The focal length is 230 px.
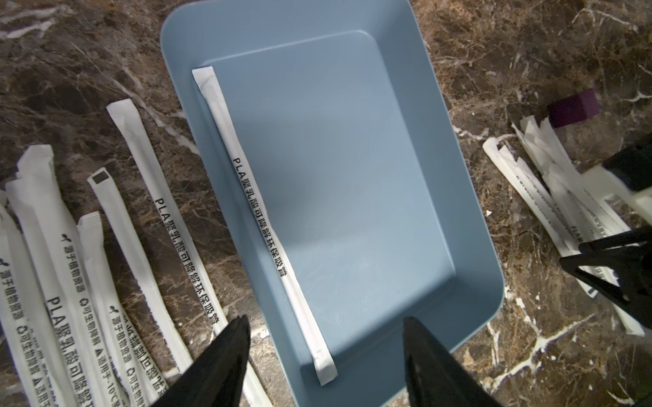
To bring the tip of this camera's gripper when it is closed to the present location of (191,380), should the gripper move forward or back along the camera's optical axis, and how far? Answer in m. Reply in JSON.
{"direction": "back", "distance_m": 0.032}

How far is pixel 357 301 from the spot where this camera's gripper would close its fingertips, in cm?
10.6

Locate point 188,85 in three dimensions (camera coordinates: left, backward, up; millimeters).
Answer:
(92, -160, 73)

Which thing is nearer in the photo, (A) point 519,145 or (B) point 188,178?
(B) point 188,178

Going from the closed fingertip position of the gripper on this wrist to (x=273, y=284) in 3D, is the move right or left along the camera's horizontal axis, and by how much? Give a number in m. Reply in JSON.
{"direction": "left", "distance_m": 0.035}

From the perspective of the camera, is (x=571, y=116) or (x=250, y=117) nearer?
(x=250, y=117)

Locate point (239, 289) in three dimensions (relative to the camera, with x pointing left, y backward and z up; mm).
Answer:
(60, -171, -64)

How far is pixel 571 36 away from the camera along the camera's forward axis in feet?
1.02

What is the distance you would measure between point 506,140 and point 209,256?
32.7cm

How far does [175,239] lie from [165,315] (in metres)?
0.05

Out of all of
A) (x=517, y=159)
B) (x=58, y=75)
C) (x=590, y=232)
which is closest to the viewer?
(x=58, y=75)

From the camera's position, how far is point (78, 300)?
0.13 metres

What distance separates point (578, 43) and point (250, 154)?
0.47 meters

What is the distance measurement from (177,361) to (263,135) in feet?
0.53

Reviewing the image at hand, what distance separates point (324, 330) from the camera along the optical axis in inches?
7.05

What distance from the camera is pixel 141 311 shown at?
0.504 feet

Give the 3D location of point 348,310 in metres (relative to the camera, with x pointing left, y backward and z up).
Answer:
(-0.024, -0.188, -0.087)

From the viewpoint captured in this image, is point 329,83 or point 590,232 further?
point 590,232

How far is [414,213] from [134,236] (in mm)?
220

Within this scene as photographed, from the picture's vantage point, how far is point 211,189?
16.9 centimetres

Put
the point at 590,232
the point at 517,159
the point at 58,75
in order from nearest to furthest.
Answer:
the point at 58,75
the point at 517,159
the point at 590,232

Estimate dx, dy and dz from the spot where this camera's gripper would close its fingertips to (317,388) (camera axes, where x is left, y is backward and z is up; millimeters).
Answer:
(2, -73, -82)

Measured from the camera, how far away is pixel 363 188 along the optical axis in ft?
0.66

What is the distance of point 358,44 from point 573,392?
0.43 m

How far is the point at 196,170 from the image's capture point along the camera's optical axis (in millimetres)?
168

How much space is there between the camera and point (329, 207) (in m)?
0.19

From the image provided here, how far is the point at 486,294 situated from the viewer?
7.44 inches
